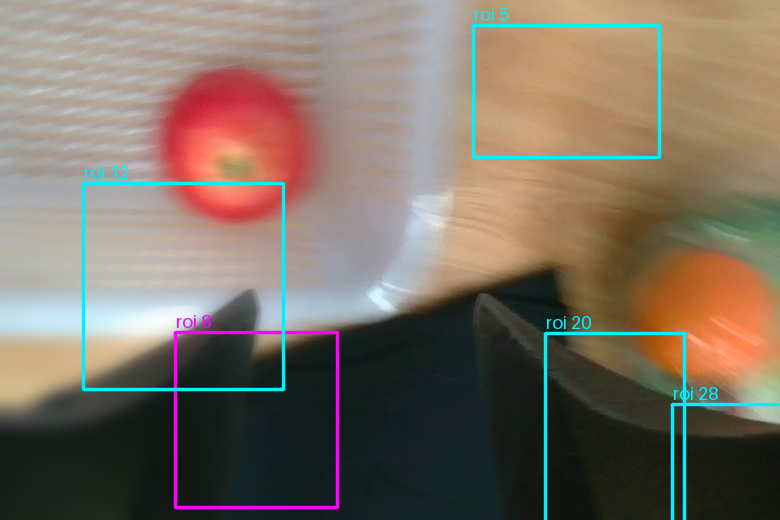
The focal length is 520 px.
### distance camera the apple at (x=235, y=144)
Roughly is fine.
24 centimetres

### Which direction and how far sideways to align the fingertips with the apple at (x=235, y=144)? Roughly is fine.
6 centimetres to the left

